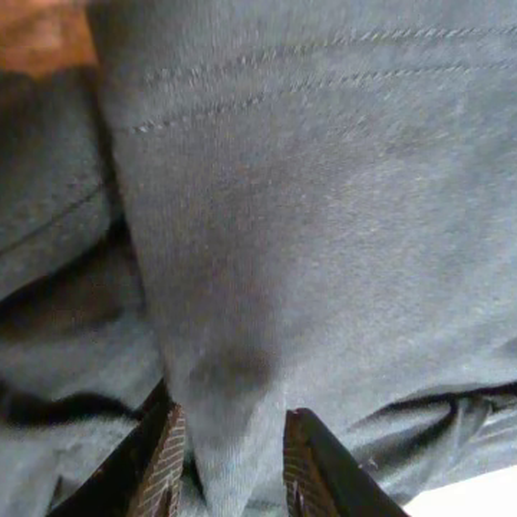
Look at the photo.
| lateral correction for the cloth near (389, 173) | right |
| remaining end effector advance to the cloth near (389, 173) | 4 cm |
